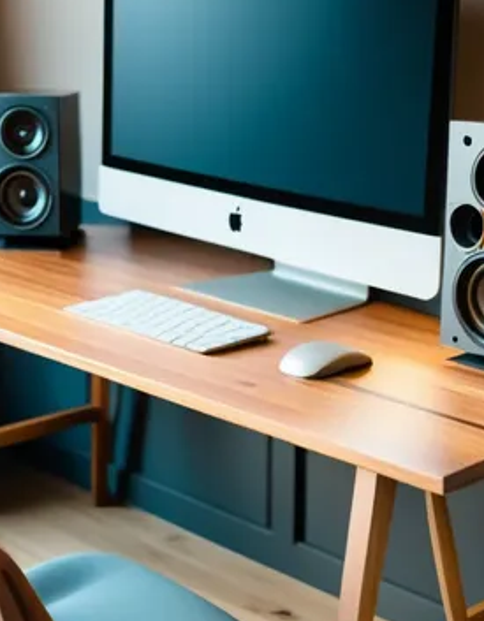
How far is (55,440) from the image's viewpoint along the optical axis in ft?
10.4

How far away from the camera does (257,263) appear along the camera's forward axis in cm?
238

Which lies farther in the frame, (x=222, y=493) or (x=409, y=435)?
(x=222, y=493)

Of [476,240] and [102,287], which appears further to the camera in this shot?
[102,287]

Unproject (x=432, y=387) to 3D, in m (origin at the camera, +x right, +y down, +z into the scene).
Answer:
(0.24, 0.10, 1.68)

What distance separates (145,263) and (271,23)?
524 mm

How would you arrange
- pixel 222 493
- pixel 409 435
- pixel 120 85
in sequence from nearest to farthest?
pixel 409 435
pixel 120 85
pixel 222 493

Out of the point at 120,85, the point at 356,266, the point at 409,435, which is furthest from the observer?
the point at 120,85

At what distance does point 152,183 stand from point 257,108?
298mm

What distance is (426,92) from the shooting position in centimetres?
180

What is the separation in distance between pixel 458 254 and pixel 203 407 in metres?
0.40

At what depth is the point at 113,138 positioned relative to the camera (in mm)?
2354

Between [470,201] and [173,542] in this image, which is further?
[173,542]

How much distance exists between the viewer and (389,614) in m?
2.44

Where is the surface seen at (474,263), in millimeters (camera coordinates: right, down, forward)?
(299, -61, 1717)

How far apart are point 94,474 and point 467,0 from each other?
139 centimetres

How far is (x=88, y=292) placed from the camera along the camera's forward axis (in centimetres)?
212

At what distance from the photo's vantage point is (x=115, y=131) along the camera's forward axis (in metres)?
2.35

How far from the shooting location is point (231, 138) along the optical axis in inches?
82.9

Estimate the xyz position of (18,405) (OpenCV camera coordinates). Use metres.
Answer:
(-0.54, 0.23, 3.22)

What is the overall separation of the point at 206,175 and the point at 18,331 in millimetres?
451

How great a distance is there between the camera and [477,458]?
142 centimetres

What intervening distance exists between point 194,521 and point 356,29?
1290 mm
